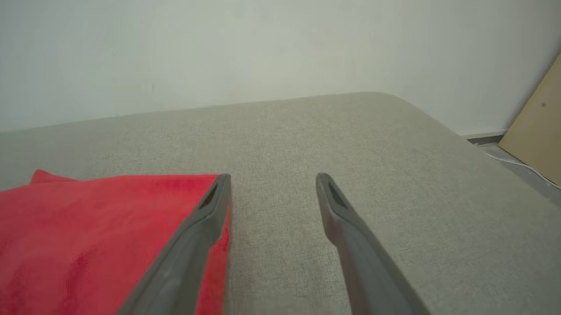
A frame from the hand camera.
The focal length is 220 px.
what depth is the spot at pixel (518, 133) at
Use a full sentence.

The z-distance from the camera to the spot at pixel (518, 133) is 80.8 centimetres.

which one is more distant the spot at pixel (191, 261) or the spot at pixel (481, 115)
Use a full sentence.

Checking the spot at pixel (191, 261) against the spot at pixel (481, 115), the farther from the camera turns out to be the spot at pixel (481, 115).

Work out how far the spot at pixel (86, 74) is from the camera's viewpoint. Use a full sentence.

The spot at pixel (86, 74) is at a depth of 48.8 centimetres.

